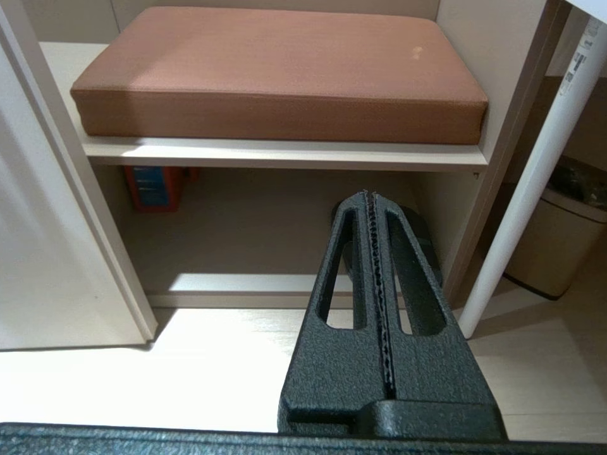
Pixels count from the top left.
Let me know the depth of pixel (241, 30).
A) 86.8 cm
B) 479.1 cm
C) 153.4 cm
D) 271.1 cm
A
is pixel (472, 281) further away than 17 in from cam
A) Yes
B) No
A
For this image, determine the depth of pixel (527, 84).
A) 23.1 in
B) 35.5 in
A
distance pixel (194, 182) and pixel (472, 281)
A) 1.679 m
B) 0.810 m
B
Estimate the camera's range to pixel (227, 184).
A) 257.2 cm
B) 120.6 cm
B
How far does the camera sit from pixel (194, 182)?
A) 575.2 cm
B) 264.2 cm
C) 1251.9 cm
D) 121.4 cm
D
